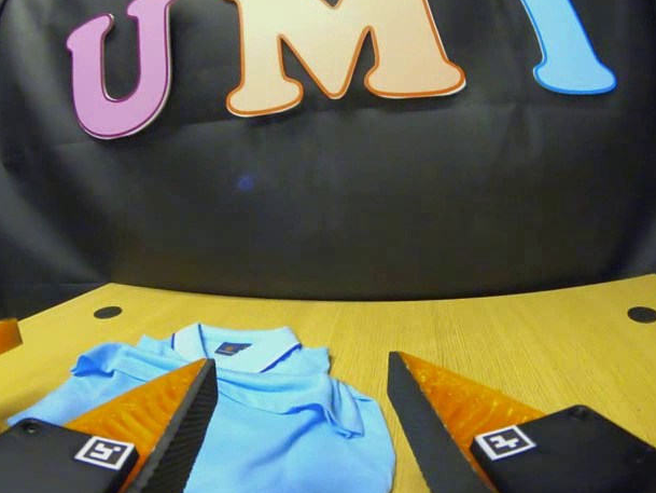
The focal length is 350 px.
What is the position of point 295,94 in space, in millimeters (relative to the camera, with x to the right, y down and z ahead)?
(-45, -254, 463)

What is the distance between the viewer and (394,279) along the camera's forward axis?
0.540 meters

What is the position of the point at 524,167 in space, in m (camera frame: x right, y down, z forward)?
(0.302, -0.126, 0.452)

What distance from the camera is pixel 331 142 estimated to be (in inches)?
18.99

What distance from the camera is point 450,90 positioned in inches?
17.20

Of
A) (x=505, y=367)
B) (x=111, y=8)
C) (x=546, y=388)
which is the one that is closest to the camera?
(x=546, y=388)

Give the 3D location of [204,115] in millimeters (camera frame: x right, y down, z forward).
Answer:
(-196, -233, 487)

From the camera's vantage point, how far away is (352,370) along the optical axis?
1.180 ft

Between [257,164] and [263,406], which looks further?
[257,164]

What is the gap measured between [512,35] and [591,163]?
267 millimetres

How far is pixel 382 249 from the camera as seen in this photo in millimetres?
525

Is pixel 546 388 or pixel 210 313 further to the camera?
pixel 210 313

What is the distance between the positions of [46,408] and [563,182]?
2.483ft

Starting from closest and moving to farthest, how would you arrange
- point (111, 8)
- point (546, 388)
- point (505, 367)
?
point (546, 388), point (505, 367), point (111, 8)

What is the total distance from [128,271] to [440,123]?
2.085ft

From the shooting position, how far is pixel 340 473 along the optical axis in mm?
203

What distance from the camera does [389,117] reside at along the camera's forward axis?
460 millimetres

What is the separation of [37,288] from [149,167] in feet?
1.613

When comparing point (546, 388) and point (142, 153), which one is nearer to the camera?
point (546, 388)

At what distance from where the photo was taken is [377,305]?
51.6 centimetres

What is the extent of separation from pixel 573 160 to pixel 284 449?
57.3cm

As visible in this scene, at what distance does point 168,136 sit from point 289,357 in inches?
17.10

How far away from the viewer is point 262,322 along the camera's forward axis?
1.612 feet
